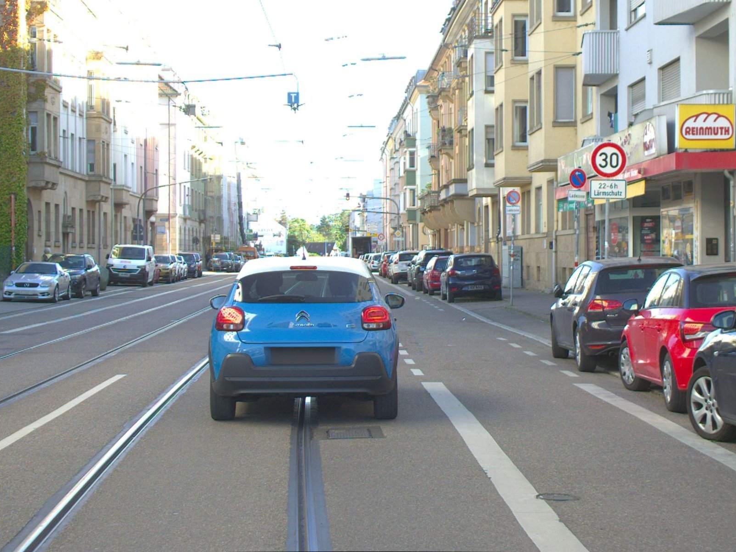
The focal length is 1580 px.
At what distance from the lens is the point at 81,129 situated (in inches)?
2988

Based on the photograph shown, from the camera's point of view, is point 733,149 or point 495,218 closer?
point 733,149

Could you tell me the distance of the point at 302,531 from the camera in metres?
8.69

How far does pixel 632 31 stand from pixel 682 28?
5913 mm

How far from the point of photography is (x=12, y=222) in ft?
210

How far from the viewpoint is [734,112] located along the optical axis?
28559mm

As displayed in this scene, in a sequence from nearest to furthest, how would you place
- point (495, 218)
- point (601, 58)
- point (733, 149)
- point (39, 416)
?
point (39, 416), point (733, 149), point (601, 58), point (495, 218)

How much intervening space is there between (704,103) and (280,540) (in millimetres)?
23073

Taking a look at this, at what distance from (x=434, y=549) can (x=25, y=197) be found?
57950 mm

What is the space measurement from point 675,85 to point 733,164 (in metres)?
7.50

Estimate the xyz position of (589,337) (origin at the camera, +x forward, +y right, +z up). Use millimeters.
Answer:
(20774, 2906, -811)

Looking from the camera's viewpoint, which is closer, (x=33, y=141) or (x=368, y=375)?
(x=368, y=375)

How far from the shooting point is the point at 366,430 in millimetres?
13532

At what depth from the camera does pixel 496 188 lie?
69.2 m

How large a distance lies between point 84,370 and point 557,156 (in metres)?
29.4

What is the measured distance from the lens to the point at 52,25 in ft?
215

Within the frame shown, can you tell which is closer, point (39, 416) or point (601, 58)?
point (39, 416)

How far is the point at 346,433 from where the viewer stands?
13.4m

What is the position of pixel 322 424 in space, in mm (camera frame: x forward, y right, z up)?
(13904, -405, -1304)

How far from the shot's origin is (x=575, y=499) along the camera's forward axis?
9.94 metres

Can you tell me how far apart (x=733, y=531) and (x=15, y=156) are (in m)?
58.0

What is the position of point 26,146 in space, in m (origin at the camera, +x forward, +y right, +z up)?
(64.16, -13.91, 5.23)

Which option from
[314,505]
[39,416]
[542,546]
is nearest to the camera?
[542,546]
